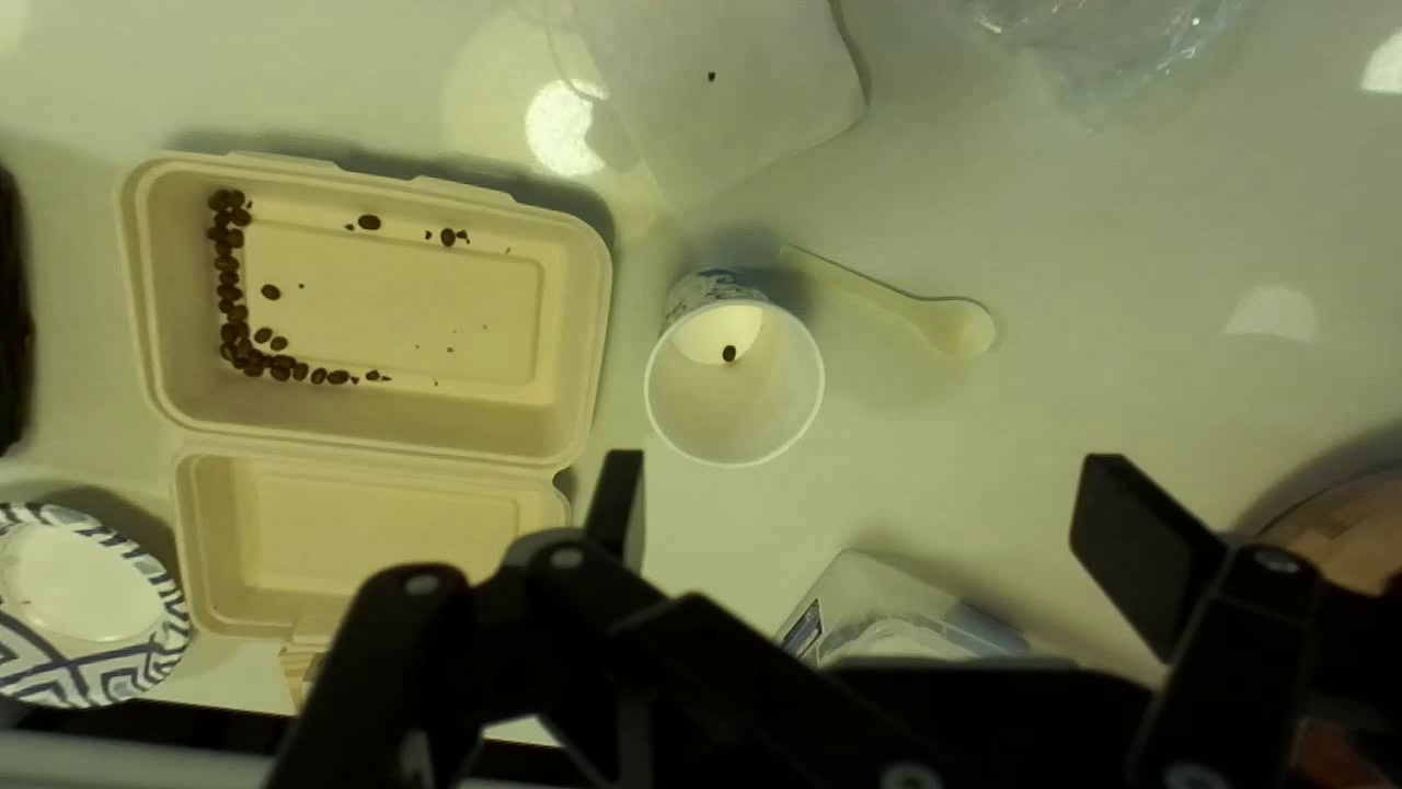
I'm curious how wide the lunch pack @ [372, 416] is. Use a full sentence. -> From the image, the width of the lunch pack @ [372, 416] is estimated at 225 mm.
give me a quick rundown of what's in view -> A robot gripper's black fingers reach in from the bottom over a pale, shiny table. On the table are an open takeout container with dark brown beans in it, a cup with a single bean inside, a pale spoon and a patterned bowl or plate at the left edge. There's also some clear plastic at the top and a round wooden-looking item at the right edge.
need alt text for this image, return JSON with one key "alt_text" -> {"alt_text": "View past black gripper fingers of a pale table with an open takeout box of dark beans, a paper cup and a spoon"}
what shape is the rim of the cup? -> The cup's rim is round.
